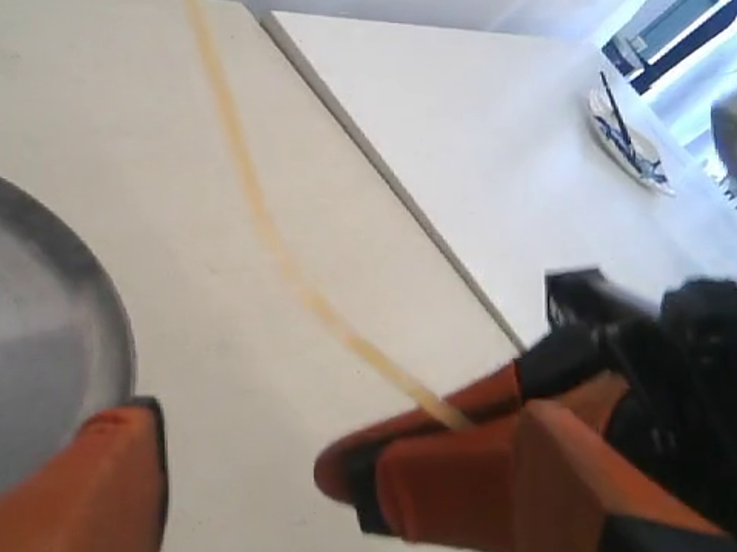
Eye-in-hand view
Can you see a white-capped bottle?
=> no
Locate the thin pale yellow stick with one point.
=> (240, 169)
